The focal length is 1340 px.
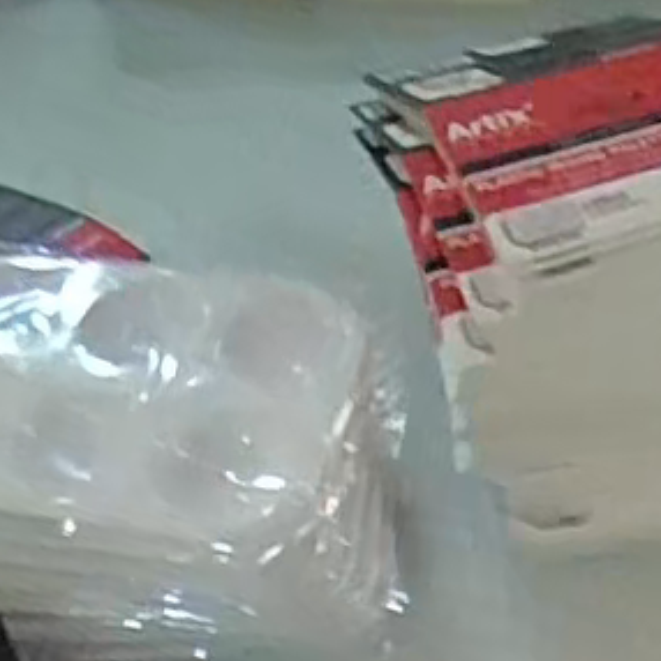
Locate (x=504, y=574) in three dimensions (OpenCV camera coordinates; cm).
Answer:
(5.0, 7.0, 38.5)

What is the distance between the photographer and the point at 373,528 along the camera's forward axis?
1.240ft

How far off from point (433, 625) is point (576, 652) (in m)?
0.041

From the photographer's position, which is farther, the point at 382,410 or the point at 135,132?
the point at 135,132

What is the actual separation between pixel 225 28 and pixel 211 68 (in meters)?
0.037

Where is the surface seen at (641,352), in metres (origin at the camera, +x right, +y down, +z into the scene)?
(0.087, 0.006, 0.372)

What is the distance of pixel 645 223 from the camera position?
1.159 feet

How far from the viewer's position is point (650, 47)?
0.399 metres

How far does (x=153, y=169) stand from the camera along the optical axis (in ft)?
1.912

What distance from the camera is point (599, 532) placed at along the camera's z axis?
1.280 feet

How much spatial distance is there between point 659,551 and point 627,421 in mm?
41

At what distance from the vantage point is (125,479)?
33.5cm

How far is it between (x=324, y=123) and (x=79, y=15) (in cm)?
15.0

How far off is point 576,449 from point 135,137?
0.285m

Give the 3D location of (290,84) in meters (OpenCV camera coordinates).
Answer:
(-0.017, -0.108, 0.592)

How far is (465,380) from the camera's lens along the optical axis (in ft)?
1.194

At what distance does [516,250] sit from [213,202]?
9.51 inches

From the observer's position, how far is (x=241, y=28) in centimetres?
64.5

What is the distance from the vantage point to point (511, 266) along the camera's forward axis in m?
0.355
